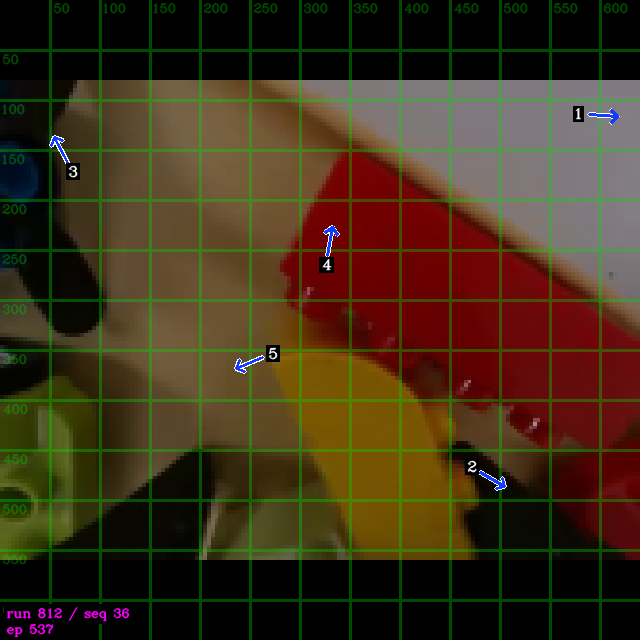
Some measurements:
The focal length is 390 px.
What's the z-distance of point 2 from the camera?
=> The depth is 6.9 cm.
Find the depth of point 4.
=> 6.3 cm from the camera.
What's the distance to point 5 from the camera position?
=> Close to 9.6 cm.
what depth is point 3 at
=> Close to 8.1 cm.
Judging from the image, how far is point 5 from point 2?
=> Looks like 6.3 cm.
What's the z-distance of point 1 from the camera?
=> Depth: 8.7 cm.
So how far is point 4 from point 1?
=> Roughly 7.5 cm in a straight line.
